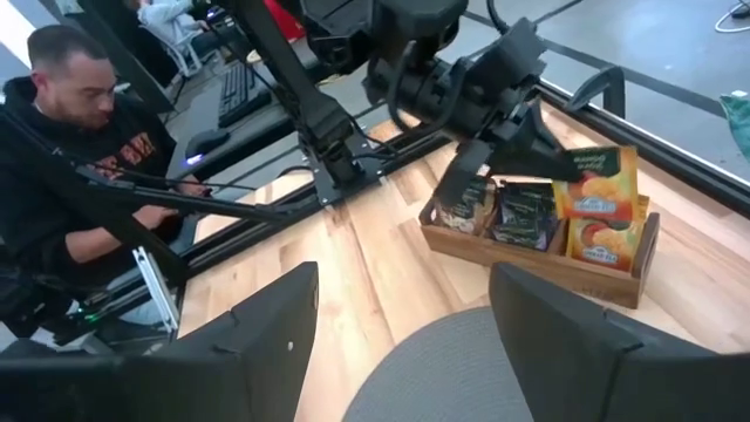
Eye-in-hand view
### To drag the orange-yellow-red tea sachet at (602, 197) toward the middle of the image, which side of it do you hold, right or left?
left

### With pixel columns counted from the left edge, is the orange-yellow-red tea sachet at (602, 197)'s column minus the centre column positive or negative?
positive

